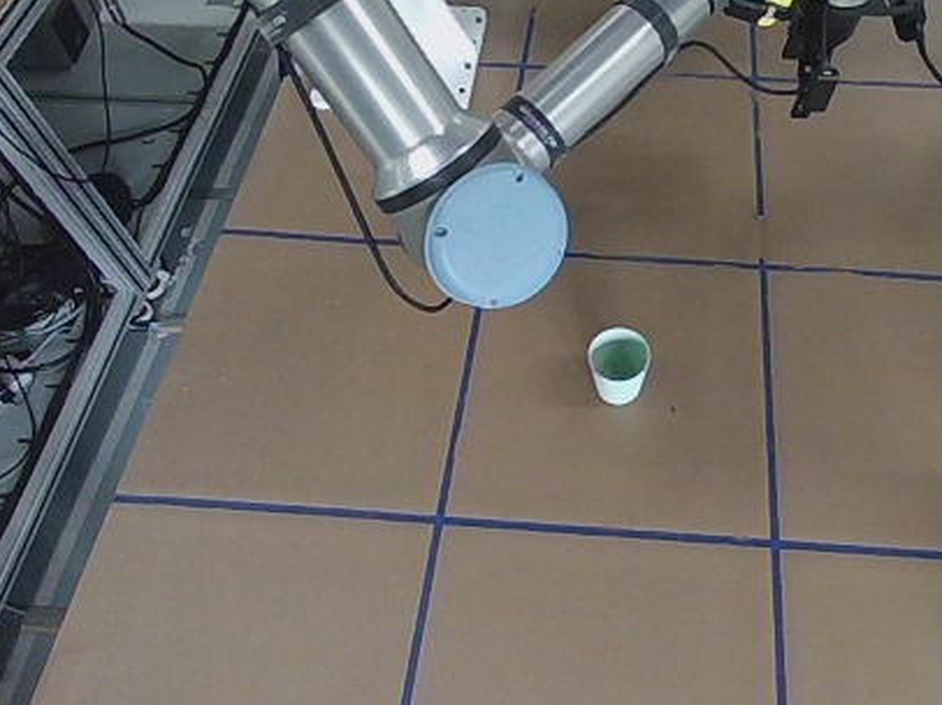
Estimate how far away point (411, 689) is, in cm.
91.6
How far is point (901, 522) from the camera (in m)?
1.019
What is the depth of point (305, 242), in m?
1.261
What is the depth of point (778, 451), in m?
1.072
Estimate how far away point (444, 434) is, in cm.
108.7
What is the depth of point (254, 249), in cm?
125.3
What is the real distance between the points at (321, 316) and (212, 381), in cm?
16.1
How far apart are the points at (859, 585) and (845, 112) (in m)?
0.776
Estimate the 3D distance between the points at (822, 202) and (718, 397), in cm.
37.6
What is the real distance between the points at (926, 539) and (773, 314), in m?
0.345
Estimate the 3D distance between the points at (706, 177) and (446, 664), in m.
0.779
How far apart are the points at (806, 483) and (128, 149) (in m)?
2.100
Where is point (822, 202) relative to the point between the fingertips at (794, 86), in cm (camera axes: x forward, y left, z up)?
23.6, -9.5, -12.3
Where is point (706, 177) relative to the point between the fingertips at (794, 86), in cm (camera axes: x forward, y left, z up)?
26.9, 7.7, -8.0
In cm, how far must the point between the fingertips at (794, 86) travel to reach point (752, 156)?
29.7
